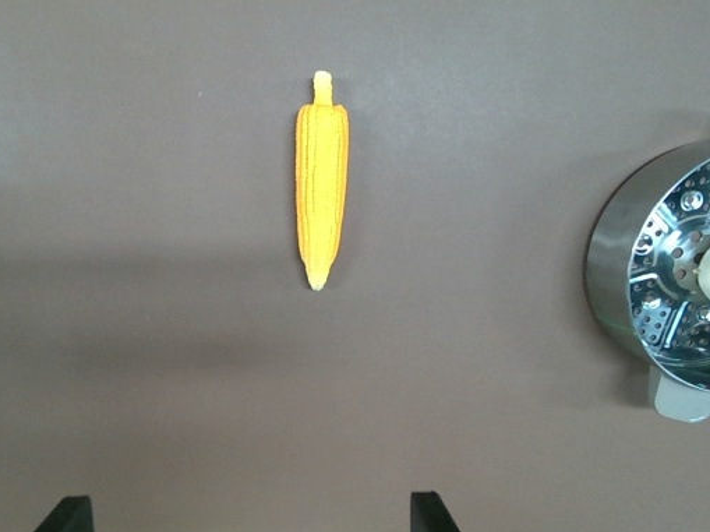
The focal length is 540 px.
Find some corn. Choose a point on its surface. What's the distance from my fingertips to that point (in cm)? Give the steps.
Where the fingertips would meet: pixel (253, 500), depth: about 16.4 cm
Corn: pixel (321, 178), depth: about 50.1 cm
Ahead = object depth - fingertip depth = 50.1 - 16.4 = 33.7 cm
Right of the fingertips: about 4.1 cm
Down from the fingertips: about -17.6 cm
Distance = sqrt(ahead^2 + right^2 + down^2) = sqrt(33.7^2 + 4.1^2 + (-17.6)^2) = 38.2 cm
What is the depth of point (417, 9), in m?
0.506
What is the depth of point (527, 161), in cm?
53.3
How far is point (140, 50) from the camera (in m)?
0.527
